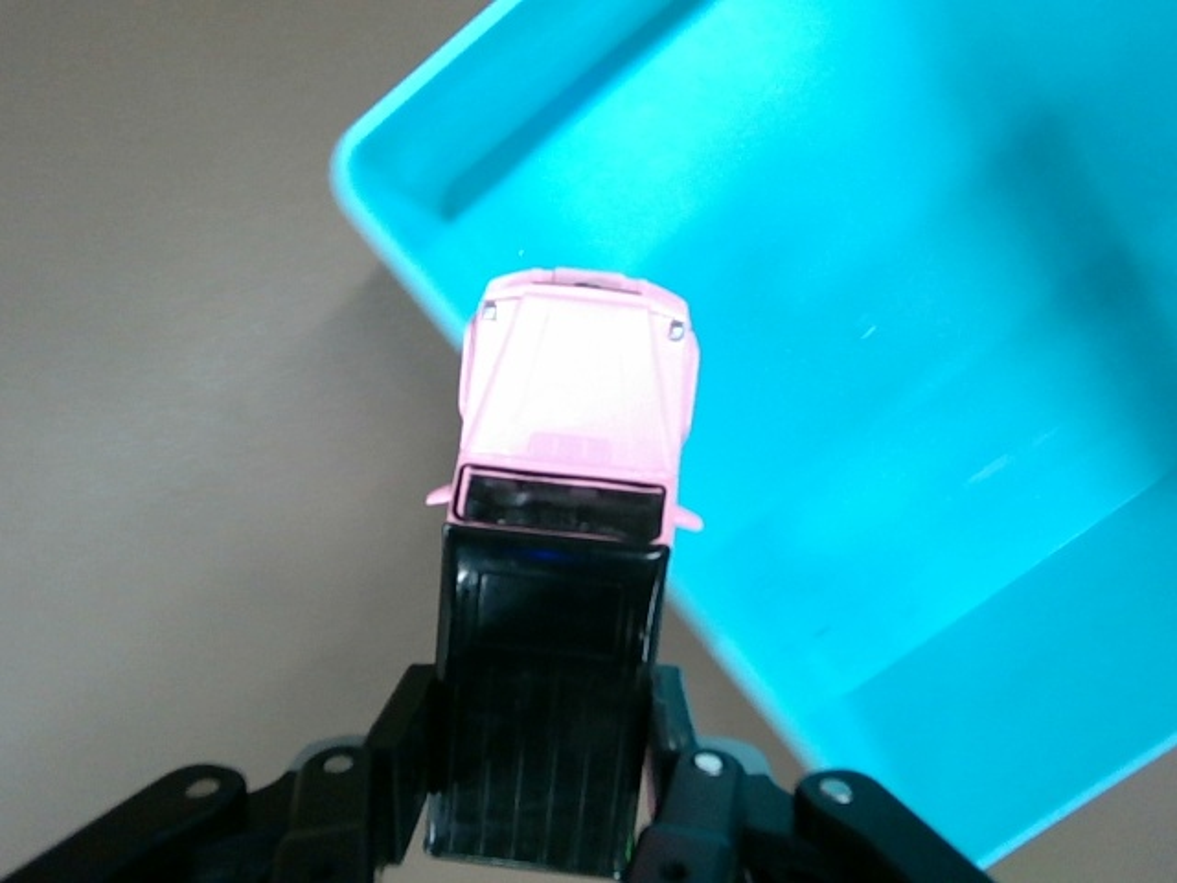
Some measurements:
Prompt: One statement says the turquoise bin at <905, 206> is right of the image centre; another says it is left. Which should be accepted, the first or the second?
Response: the first

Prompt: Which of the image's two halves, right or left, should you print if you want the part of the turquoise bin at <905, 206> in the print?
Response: right

